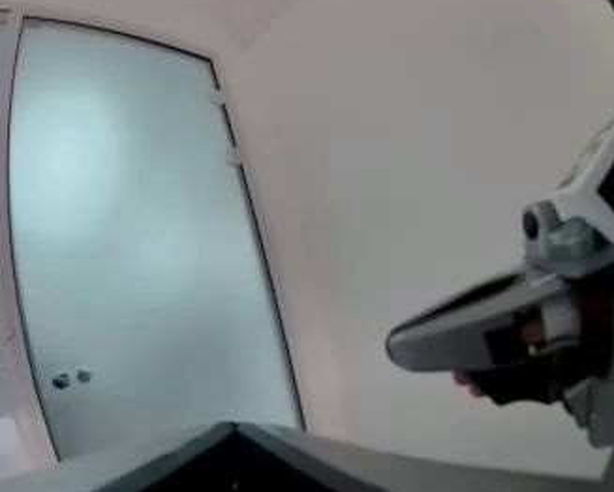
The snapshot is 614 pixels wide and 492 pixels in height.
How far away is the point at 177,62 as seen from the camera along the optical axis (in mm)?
1016

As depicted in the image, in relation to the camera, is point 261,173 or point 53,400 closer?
point 53,400

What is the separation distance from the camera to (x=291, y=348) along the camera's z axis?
3.302 ft

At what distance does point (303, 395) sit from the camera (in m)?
0.986

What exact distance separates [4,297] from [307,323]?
983 millimetres

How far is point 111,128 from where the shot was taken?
2.329 ft

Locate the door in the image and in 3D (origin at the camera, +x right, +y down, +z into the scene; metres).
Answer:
(136,243), at (-0.459, -0.018, 0.677)

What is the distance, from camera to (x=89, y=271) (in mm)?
555

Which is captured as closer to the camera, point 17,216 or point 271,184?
point 17,216

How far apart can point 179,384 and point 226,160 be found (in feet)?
2.675

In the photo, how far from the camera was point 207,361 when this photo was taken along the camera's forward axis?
2.441ft

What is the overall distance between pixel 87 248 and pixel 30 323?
0.236m

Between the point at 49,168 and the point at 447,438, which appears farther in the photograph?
the point at 447,438

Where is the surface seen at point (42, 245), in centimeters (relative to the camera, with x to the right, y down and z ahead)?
(-61.0, -2.2, 47.7)

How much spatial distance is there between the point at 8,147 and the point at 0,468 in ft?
2.567

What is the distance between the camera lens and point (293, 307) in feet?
3.491

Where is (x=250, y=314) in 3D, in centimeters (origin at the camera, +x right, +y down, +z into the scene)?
(-18.4, 23.1, 92.6)

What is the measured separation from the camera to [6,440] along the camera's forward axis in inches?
10.87
